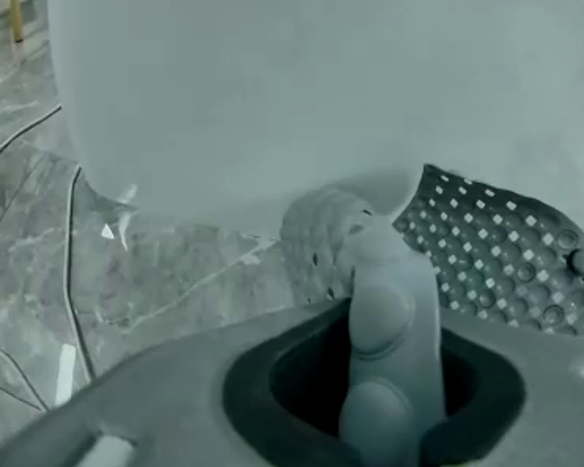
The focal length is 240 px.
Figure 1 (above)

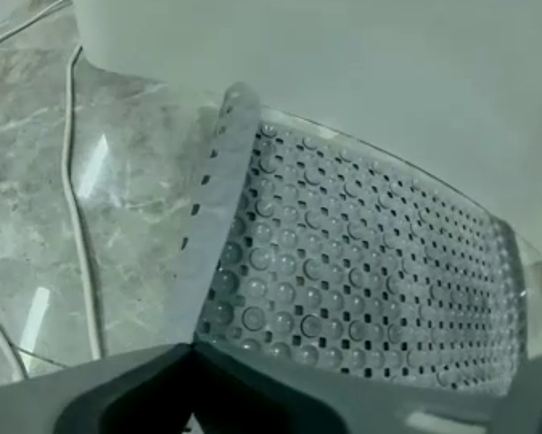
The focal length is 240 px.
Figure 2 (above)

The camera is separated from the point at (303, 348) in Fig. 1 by 0.08 m.
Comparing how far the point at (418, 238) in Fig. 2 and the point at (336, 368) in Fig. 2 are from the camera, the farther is the point at (418, 238) in Fig. 2.
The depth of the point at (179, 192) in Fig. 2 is 0.22 m.
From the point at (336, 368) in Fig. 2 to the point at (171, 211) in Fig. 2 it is 0.22 m.
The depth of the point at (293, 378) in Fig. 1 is 0.08 m.
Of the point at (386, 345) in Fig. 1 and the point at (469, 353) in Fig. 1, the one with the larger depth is the point at (386, 345) in Fig. 1.
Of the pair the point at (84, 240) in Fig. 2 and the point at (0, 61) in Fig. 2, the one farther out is the point at (0, 61) in Fig. 2.
